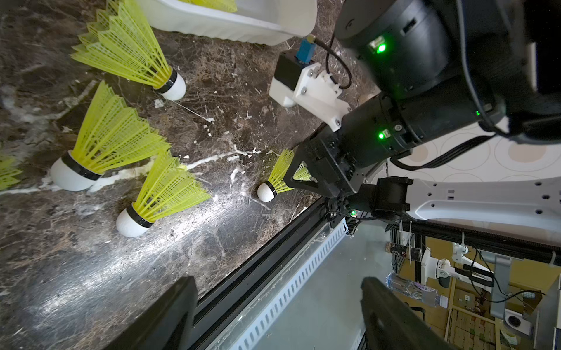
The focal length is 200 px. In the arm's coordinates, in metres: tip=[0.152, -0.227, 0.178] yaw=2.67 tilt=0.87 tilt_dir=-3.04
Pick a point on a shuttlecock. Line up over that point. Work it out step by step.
Shuttlecock: at (117, 140)
Going straight down, the gripper lands at: (169, 219)
Offset right in the image ≈ -0.047 m
Offset up in the image ≈ 0.073 m
Image right, in the arm's axes = (cos(yaw), sin(yaw)) = (cos(2.67), sin(2.67)) = (-0.891, 0.454)
Image up, in the arm's axes = (-sin(yaw), cos(yaw)) = (-0.454, -0.891)
Move = offset right × image right + offset up × image up = -0.047 × (-0.891, 0.454) + 0.073 × (-0.454, -0.891) = (0.009, -0.086) m
Goal = tip + move = (0.152, -0.227) + (0.009, -0.086) = (0.161, -0.313) m
Distance to move = √(0.009² + (-0.086)²) = 0.086 m
Lined up before the move (within 0.02 m)? 0.086 ≥ 0.02, so no
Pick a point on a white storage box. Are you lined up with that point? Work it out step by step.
White storage box: at (269, 29)
Going straight down, the gripper lands at: (169, 219)
Offset right in the image ≈ 0.089 m
Offset up in the image ≈ 0.199 m
Image right, in the arm's axes = (cos(yaw), sin(yaw)) = (cos(2.67), sin(2.67)) = (-0.891, 0.454)
Image up, in the arm's axes = (-sin(yaw), cos(yaw)) = (-0.454, -0.891)
Move = offset right × image right + offset up × image up = 0.089 × (-0.891, 0.454) + 0.199 × (-0.454, -0.891) = (-0.170, -0.137) m
Goal = tip + move = (0.152, -0.227) + (-0.170, -0.137) = (-0.018, -0.364) m
Distance to move = √((-0.170)² + (-0.137)²) = 0.218 m
Lined up (within 0.02 m)? 0.218 ≥ 0.02, so no
